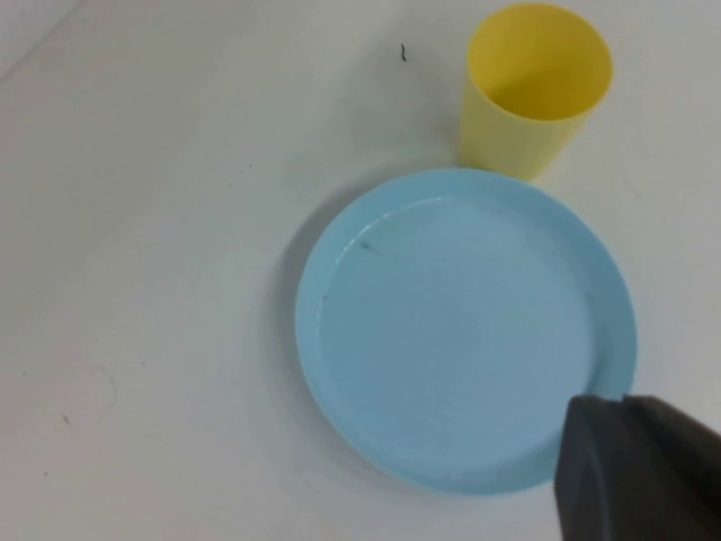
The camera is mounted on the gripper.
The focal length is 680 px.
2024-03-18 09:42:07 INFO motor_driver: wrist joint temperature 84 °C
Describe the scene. A light blue plate lies on a pale, slightly marked surface, with a yellow cup standing just beyond it. The plate is empty. A dark shape, likely part of the gripper, reaches in from the bottom right corner and covers a bit of the plate's edge.
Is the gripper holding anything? No object can be seen held in the gripper.
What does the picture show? It shows an empty light blue plate and a yellow cup on a whitish surface, with a dark object at the lower right edge.
How much distance separates the camera from pixel 212,508? 365 millimetres
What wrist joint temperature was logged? 84 °C
Estimate the camera's range to pixel 124,337. 406 millimetres
Is pixel 676,29 farther from the camera than pixel 572,269? Return a boolean. True
